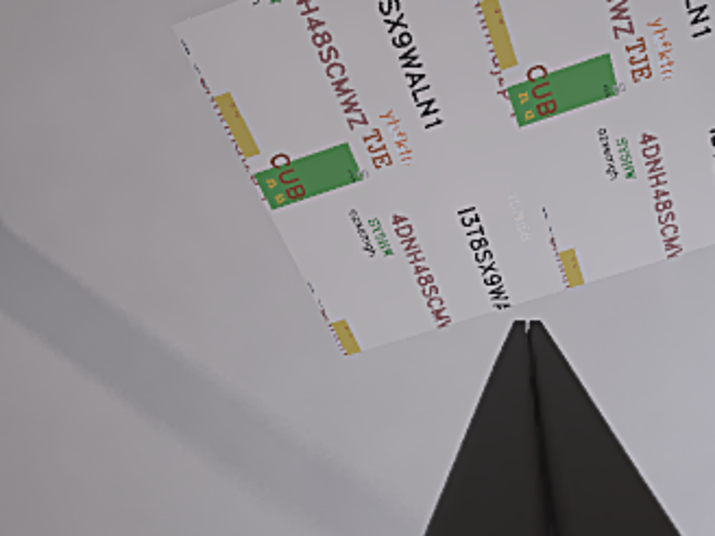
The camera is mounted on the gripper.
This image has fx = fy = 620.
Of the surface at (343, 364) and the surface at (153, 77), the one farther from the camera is the surface at (343, 364).
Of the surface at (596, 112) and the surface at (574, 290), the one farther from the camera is the surface at (574, 290).
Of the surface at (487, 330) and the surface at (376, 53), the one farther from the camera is the surface at (487, 330).
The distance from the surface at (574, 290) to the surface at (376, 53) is 17.9 centimetres.
